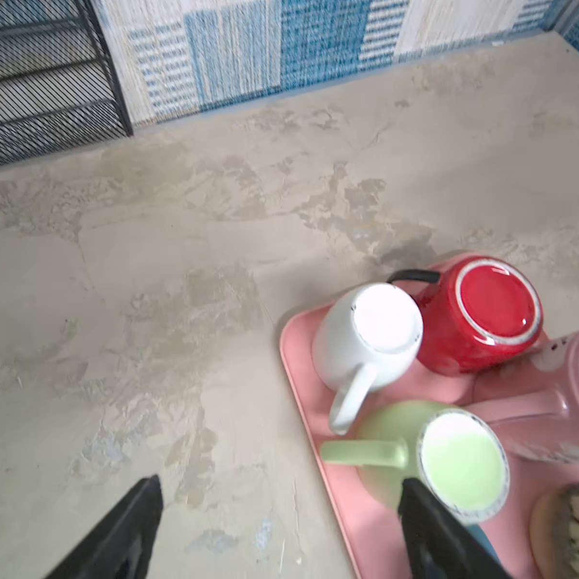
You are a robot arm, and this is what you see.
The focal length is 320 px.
three-part gripper move to the pink tray @ (371,529): Right by 7.8cm, then down by 20.7cm, then forward by 9.1cm
finger-to-green handle @ (362,453) gap: 15.7cm
the green mug @ (426,441) left-right relation to gripper: Right
the white mug @ (368,334) from gripper fingertips: 15.1cm
